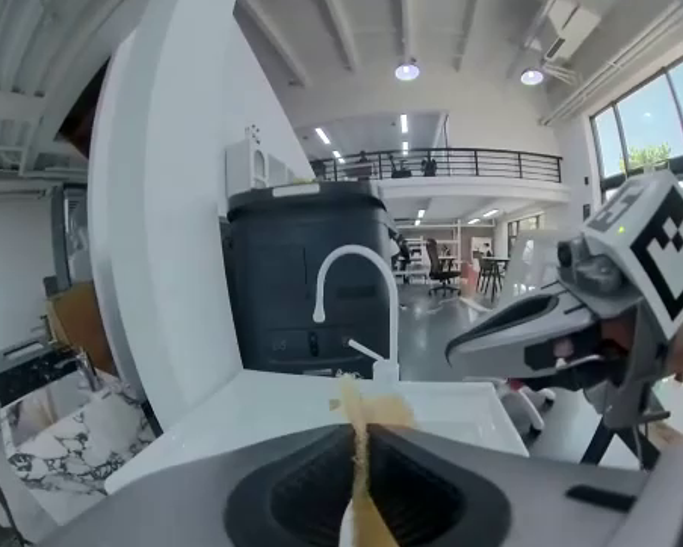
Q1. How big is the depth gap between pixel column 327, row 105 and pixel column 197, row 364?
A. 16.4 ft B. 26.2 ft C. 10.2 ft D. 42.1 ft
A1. A

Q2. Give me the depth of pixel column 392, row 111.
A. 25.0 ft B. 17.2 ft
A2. B

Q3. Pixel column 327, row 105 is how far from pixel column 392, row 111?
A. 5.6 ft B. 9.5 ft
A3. A

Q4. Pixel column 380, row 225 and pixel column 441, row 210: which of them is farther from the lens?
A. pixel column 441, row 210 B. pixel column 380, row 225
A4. A

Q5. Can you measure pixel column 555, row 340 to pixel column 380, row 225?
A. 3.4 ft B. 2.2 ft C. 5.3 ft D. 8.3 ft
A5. B

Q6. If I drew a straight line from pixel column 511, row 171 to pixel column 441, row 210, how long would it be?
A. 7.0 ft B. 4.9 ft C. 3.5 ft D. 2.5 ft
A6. A

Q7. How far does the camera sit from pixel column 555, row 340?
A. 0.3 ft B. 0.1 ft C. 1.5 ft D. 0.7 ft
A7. A

